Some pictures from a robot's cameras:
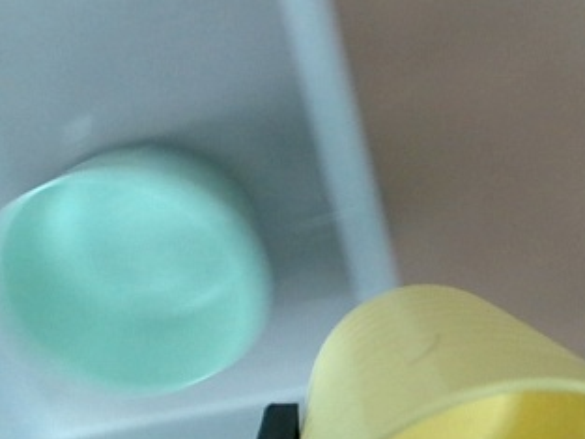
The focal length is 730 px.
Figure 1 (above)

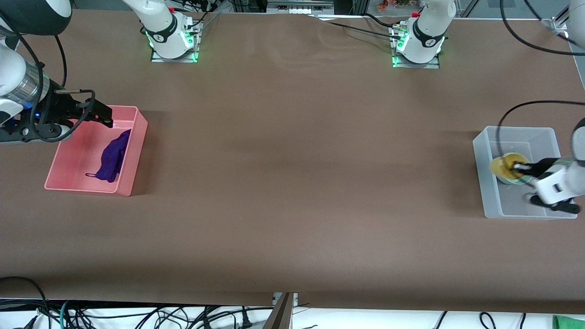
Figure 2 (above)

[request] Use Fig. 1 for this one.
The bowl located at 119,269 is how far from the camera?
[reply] 0.380 meters
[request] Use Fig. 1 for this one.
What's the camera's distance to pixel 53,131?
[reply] 0.342 meters
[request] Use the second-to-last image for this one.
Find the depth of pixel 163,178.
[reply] 0.344 meters
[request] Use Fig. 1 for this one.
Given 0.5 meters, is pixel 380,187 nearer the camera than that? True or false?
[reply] True
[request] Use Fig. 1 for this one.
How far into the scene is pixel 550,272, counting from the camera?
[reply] 0.372 meters
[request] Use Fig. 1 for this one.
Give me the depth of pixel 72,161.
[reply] 0.351 meters
